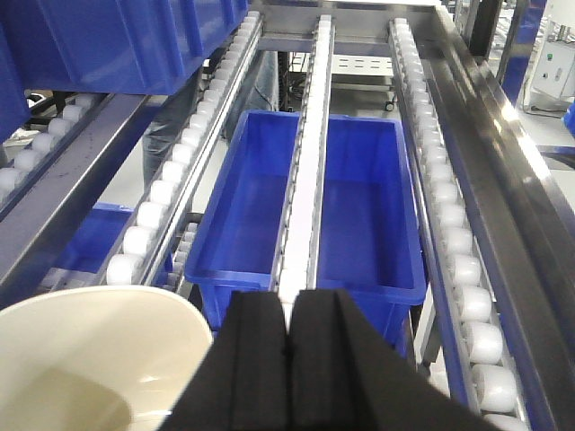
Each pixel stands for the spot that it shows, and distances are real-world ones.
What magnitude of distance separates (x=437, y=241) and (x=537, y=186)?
0.388ft

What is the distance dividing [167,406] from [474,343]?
0.739 feet

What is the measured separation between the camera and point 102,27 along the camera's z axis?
18.81 inches

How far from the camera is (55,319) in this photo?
0.752ft

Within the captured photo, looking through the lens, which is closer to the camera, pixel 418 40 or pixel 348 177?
pixel 418 40

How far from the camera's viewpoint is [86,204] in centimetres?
43.6

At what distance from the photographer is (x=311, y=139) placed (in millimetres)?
529

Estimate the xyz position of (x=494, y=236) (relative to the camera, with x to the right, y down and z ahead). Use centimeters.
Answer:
(22.0, 3.9, 47.8)

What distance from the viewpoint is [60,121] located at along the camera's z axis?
1.815 feet

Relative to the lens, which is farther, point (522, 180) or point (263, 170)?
point (263, 170)

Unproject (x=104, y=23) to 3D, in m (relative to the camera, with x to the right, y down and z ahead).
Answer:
(-0.194, -0.187, 0.475)

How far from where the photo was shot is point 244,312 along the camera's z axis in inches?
4.02

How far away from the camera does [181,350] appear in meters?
0.252

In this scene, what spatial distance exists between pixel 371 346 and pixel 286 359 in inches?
0.67

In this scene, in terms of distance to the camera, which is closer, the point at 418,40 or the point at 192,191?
the point at 192,191

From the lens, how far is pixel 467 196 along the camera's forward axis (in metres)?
0.543

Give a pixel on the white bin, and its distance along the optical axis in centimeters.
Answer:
[90, 360], 25.5 centimeters

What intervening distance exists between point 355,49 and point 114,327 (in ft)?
2.608
